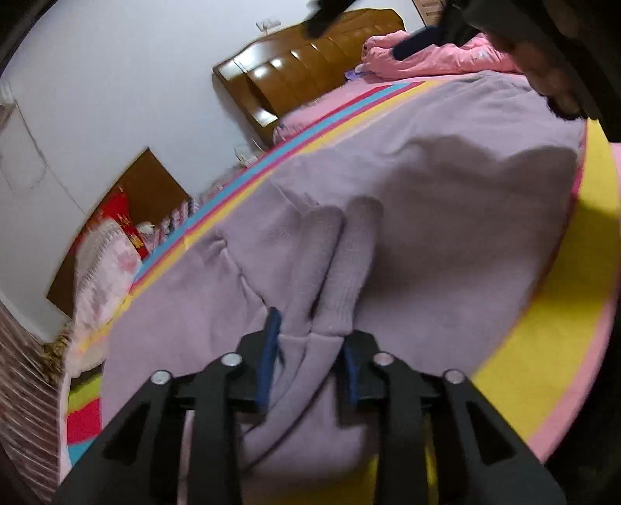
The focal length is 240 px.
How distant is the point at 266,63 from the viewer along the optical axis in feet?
3.617

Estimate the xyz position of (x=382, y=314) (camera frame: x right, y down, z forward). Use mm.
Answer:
(34, 27, 106)

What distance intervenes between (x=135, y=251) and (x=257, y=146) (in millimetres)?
999

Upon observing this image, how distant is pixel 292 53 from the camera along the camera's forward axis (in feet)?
3.691

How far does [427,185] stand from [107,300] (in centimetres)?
125.2

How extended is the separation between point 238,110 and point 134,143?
0.707 meters

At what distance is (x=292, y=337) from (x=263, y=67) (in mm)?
1581

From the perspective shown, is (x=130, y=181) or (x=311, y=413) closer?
(x=311, y=413)

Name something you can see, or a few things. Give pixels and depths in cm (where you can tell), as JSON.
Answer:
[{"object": "mauve pants", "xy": [446, 202], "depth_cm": 12.8}, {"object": "striped bed sheet", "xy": [577, 312]}]

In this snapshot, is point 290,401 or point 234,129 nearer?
point 290,401

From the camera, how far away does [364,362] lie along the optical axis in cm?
7.3

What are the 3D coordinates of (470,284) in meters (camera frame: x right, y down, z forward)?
(0.076, 0.013, 0.093)

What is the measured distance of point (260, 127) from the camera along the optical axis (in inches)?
50.79

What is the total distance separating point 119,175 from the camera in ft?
3.606

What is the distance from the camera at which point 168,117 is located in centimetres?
110.4

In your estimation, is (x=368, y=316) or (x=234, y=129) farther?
(x=234, y=129)

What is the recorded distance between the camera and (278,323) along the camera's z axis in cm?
9.9

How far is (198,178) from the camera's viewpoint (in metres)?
1.382
